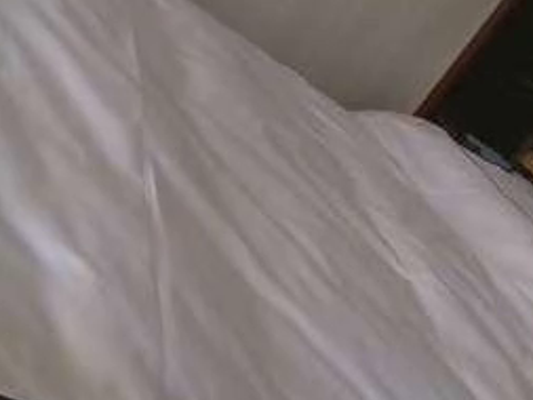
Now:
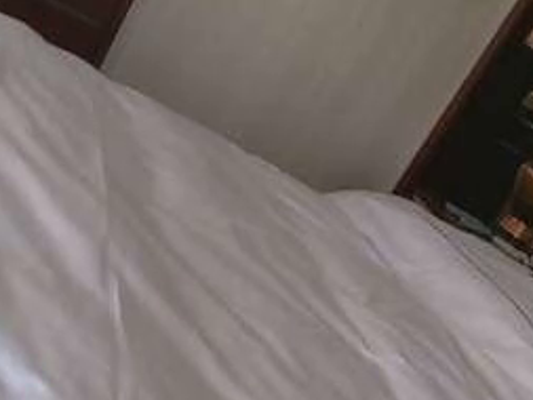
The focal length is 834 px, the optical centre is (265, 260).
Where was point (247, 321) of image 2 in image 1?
[283, 223]
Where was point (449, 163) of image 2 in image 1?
[470, 96]
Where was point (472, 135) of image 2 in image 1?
[496, 70]
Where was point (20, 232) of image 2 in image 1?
[52, 108]
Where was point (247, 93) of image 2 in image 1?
[269, 8]
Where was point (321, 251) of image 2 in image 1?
[352, 164]
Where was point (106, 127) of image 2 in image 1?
[137, 15]
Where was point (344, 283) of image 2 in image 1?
[376, 198]
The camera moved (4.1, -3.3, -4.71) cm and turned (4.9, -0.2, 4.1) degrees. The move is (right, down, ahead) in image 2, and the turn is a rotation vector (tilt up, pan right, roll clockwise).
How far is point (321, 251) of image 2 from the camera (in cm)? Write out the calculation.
In image 1: (352, 164)
Lens distortion: small
Corrected for the turn = (352, 164) rotated by (-4.9, 0.2, -4.1) degrees = (350, 230)
Parallax in x = 350 - 321 = 29 px
Pixels from centre = 350 - 265 = 85 px
Depth = (focal length · move right - pixels from centre · move ahead) / parallax = (834 · 4.1 - 85 · (-4.71)) / 29 = (3419.4 - (-400.35)) / 29 = 3819.75 / 29 = 131.7 cm
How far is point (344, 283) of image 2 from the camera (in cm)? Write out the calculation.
In image 1: (376, 198)
Lens distortion: small
Corrected for the turn = (376, 198) rotated by (-4.9, 0.2, -4.1) degrees = (376, 262)
Parallax in x = 376 - 344 = 32 px
Pixels from centre = 376 - 265 = 111 px
Depth = (focal length · move right - pixels from centre · move ahead) / parallax = (834 · 4.1 - 111 · (-4.71)) / 32 = (3419.4 - (-522.81)) / 32 = 3942.21 / 32 = 123.2 cm
